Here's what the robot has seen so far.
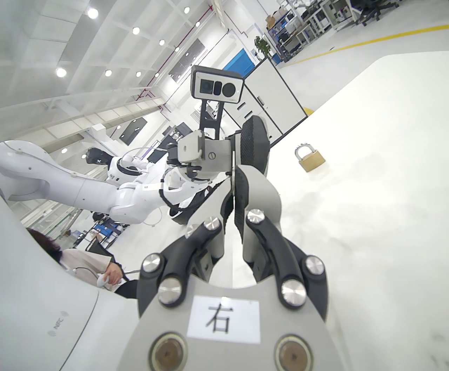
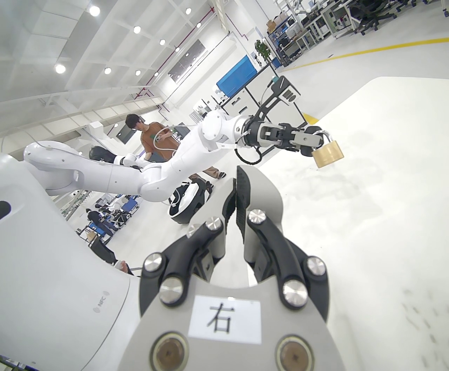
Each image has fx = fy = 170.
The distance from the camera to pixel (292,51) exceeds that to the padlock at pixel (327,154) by 4.7 m.
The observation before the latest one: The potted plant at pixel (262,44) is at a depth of 5.0 m.
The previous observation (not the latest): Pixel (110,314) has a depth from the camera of 0.3 m.
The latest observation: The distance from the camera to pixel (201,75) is 5.6 m.
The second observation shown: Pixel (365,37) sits 2.9 m from the camera.
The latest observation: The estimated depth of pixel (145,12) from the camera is 3.6 m.
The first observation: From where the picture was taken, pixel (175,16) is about 4.5 m away.
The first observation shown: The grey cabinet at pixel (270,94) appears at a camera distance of 1.7 m.
